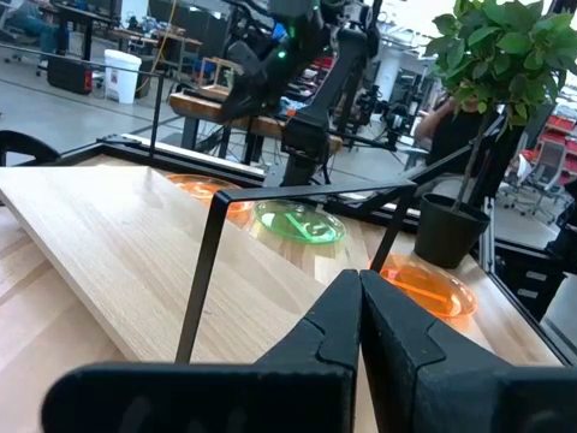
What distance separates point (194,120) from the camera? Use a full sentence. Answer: Along the camera's viewing axis, point (194,120) is 180.1 cm out.
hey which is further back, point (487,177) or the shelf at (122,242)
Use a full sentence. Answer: Of point (487,177) and the shelf at (122,242), the one farther from the camera is point (487,177).
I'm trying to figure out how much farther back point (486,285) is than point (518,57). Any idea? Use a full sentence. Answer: The additional distance from the camera to point (486,285), beyond point (518,57), is 13.7 cm.
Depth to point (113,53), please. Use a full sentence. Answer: Along the camera's viewing axis, point (113,53) is 450.3 cm out.
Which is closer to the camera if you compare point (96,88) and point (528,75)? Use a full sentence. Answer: The nearer to the camera, of point (96,88) and point (528,75), is point (528,75).
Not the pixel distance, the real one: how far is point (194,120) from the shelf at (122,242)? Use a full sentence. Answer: The distance from point (194,120) to the shelf at (122,242) is 149.3 cm.
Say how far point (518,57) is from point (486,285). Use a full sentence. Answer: A straight line from point (518,57) to point (486,285) would be 35.1 cm long.
